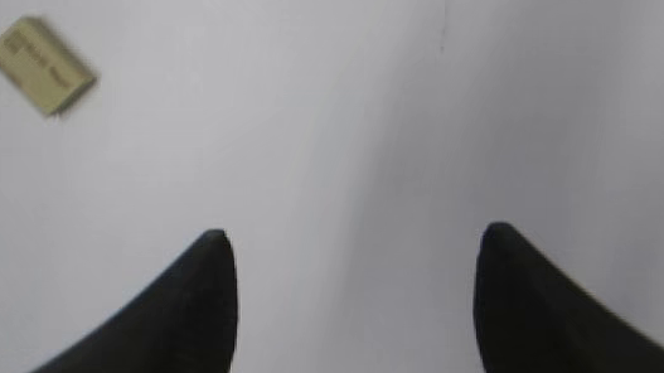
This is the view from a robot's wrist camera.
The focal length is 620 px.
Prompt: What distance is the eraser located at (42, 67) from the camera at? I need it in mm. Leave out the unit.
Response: 227

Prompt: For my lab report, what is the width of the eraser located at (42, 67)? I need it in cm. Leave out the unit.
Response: 2.4

